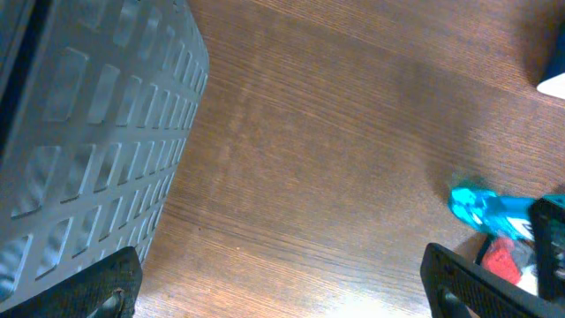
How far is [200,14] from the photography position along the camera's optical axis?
330 millimetres

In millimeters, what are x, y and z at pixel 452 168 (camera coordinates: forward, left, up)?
(335, -198, -10)

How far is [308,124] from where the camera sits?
1.101ft

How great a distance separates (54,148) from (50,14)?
0.156ft

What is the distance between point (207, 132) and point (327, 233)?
0.612 ft

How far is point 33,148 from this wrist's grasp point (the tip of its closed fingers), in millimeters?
91

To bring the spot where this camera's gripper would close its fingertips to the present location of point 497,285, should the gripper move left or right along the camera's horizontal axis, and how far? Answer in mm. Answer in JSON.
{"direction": "right", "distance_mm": 51}

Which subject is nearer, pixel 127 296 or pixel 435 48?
pixel 127 296

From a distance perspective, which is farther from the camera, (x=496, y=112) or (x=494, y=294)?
(x=496, y=112)

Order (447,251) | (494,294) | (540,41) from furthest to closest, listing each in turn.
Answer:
(540,41) → (447,251) → (494,294)

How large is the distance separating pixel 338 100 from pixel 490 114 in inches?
7.01

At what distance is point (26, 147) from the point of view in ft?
0.303

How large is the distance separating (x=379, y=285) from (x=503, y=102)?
0.260 m

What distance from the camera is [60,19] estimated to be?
0.293 ft

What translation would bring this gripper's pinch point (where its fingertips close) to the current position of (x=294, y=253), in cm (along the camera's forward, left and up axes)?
(24.9, -1.4, -7.9)

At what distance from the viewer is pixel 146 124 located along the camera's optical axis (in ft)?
0.623

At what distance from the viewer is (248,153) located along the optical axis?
0.339 meters

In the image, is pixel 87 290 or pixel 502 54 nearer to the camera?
pixel 87 290

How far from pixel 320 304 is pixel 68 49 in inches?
13.77

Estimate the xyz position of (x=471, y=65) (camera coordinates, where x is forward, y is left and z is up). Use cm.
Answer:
(32.8, -21.7, 10.8)

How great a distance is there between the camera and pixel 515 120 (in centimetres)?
33.1

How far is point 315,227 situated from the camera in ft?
1.123

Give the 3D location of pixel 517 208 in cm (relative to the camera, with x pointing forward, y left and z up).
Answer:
(25.1, -20.7, -4.3)

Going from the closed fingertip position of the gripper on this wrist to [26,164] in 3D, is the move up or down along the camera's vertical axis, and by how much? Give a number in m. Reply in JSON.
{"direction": "up", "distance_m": 0.032}

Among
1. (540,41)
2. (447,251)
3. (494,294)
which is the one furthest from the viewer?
(540,41)

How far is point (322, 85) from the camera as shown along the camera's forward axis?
33.3cm

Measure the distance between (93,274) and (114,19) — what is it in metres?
0.100
